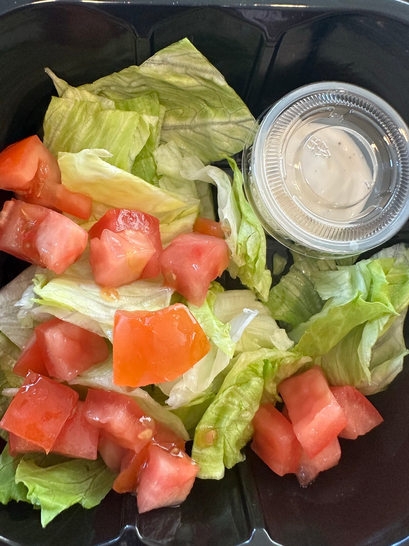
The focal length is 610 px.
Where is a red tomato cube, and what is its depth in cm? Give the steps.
Pixel: (156, 345)
Edge pixels: (113, 359), (203, 331)
Size in pixels = sqrt((203 - 113)^2 + (359 - 331)^2) = 94 px
True size ≈ 3.1 cm
Depth = focal length * true size / size in pixels = 610 * 3.1 / 94 = 20.1 cm
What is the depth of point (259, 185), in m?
0.231
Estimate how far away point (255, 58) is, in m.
0.234
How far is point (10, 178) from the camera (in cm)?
21.2
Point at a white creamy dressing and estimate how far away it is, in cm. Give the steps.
Pixel: (327, 170)
Edge pixels: (298, 127), (358, 214)
Size in pixels = sqrt((358 - 298)^2 + (214 - 127)^2) = 106 px
True size ≈ 4.1 cm
Depth = focal length * true size / size in pixels = 610 * 4.1 / 106 = 23.6 cm
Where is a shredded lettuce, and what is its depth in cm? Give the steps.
Pixel: (186, 100)
Edge pixels: (128, 67), (246, 136)
Size in pixels = sqrt((246 - 128)^2 + (136 - 67)^2) = 137 px
True size ≈ 5.2 cm
Depth = focal length * true size / size in pixels = 610 * 5.2 / 137 = 23.2 cm
